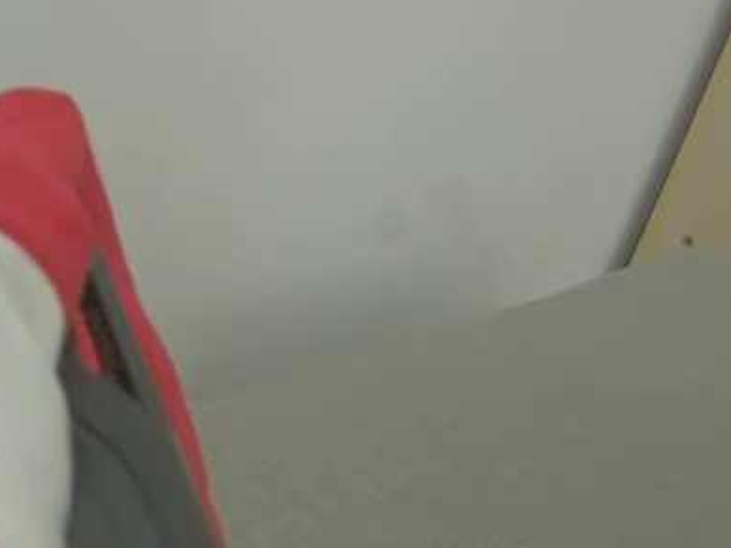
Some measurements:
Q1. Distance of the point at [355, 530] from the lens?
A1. About 365mm

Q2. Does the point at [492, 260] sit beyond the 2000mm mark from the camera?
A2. No

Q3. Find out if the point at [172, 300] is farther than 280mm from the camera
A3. Yes

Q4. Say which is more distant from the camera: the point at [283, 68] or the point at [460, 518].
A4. The point at [283, 68]

